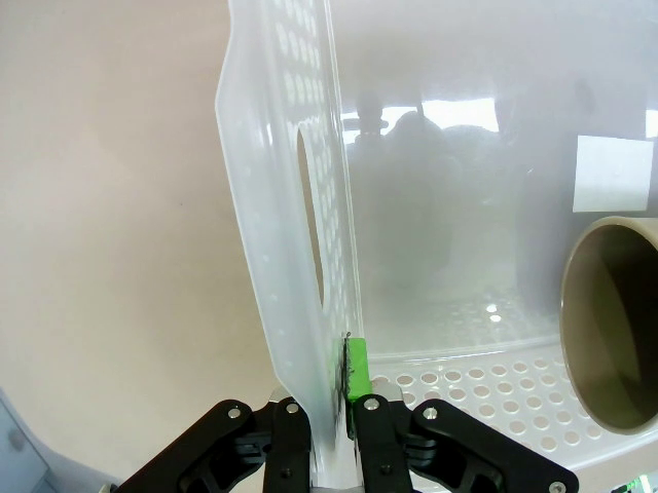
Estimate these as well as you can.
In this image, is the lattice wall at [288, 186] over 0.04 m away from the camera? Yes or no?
Yes.
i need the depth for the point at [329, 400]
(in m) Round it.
0.11 m.
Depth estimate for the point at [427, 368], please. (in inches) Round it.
7 in.
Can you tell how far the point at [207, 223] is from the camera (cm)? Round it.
18 cm.
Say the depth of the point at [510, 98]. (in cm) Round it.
14 cm.
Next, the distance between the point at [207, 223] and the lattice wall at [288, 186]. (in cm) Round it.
11 cm.
